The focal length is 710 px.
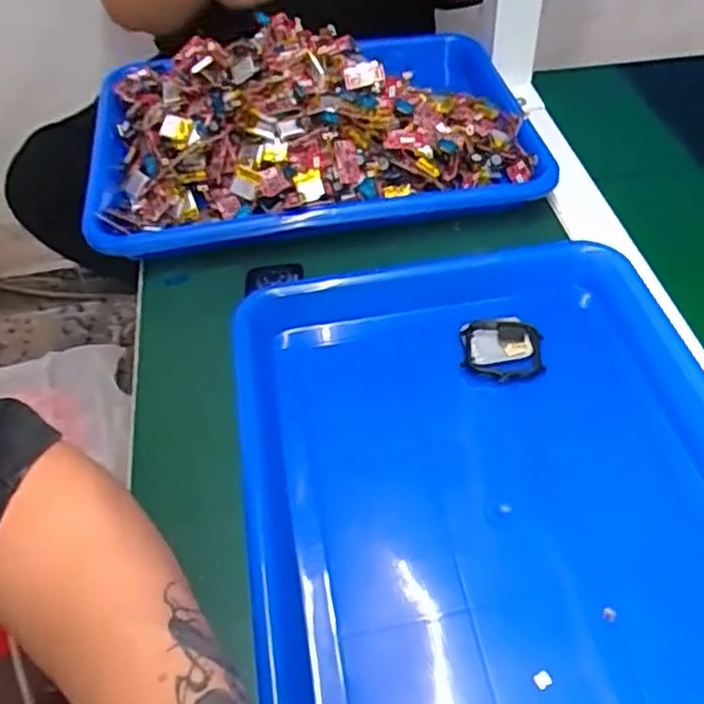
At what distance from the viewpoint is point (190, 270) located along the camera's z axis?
49.7 centimetres

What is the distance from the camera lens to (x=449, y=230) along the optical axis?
512 millimetres

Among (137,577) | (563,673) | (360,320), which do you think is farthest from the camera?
(360,320)

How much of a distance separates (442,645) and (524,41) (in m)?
0.487

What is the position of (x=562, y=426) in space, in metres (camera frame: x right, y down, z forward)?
(0.117, 0.041, 0.389)

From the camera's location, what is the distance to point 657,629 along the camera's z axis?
12.43 inches

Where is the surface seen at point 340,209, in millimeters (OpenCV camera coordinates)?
(-7, -95, 471)

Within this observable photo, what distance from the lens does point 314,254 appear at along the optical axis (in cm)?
49.0

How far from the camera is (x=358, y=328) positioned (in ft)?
1.469

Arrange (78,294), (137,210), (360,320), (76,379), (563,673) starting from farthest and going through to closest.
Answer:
(78,294)
(76,379)
(137,210)
(360,320)
(563,673)

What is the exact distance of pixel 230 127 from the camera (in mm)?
506

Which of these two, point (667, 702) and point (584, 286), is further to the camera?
point (584, 286)

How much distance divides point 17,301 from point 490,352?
1278mm

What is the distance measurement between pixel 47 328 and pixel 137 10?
2.544 feet

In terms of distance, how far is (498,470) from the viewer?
376 millimetres

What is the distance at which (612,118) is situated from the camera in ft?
2.459

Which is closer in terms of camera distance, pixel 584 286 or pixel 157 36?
pixel 584 286

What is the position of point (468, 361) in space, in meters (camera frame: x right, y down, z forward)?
(0.069, 0.006, 0.416)

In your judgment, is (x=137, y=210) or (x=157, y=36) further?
(x=157, y=36)

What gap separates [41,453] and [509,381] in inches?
9.72

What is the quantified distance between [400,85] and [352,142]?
5.6cm

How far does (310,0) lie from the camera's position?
81.4cm

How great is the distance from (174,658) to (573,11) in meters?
1.261
